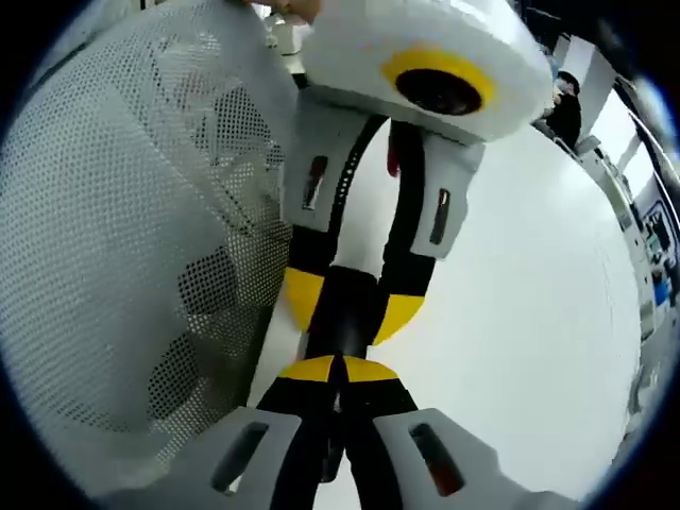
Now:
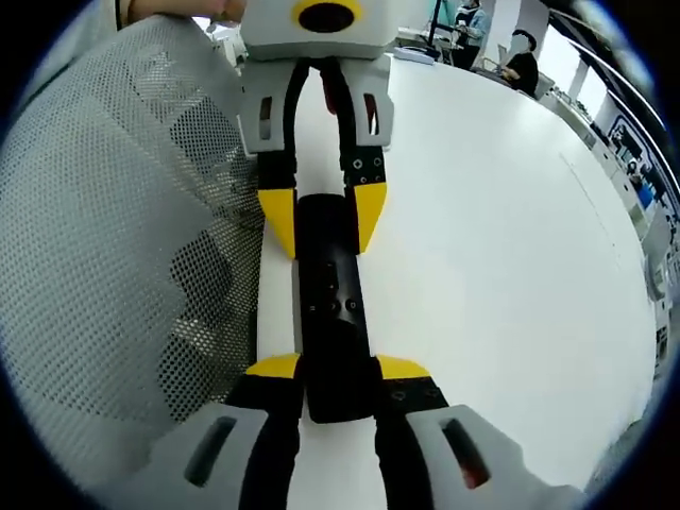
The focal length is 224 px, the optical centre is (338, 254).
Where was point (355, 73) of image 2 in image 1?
[438, 155]
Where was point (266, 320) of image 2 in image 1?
[264, 379]
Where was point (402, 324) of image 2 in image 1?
hidden
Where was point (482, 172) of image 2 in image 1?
[521, 268]
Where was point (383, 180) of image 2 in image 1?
[423, 294]
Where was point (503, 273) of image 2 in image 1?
[498, 385]
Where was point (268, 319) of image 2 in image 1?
[267, 379]
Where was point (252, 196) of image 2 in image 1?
[280, 235]
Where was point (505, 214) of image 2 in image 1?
[525, 321]
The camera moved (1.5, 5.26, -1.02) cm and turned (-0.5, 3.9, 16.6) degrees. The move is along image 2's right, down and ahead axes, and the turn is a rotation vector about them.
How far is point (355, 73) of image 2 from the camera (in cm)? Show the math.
In image 1: (438, 155)
Lens distortion: too large to triangulate
Estimated depth ≈ 9.9 cm
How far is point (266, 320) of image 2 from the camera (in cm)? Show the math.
In image 1: (264, 379)
Lens distortion: too large to triangulate
Estimated depth ≈ 13.7 cm
